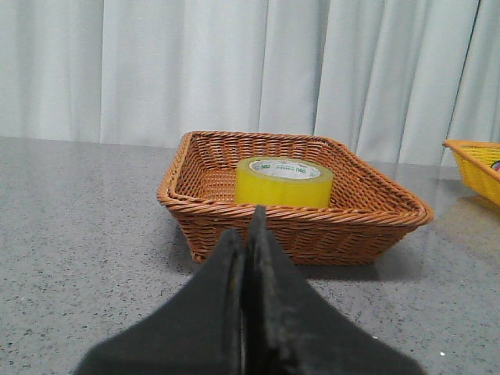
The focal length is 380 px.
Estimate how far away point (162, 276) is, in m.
0.32
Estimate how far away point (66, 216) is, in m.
0.42
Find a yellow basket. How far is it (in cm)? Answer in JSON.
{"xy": [473, 158], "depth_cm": 56.0}
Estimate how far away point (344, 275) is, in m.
0.34
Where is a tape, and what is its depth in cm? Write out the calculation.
Location: (268, 180)
Opposite edges: (236, 179), (331, 184)
Span in the image = sqrt((331 - 236)^2 + (184 - 179)^2) = 95 px
Real span ≈ 10.3 cm
Distance from the camera = focal length * real span / span in the image = 380 * 10.3 / 95 = 41.2 cm
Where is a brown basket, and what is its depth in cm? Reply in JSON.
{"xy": [384, 220], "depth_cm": 31.2}
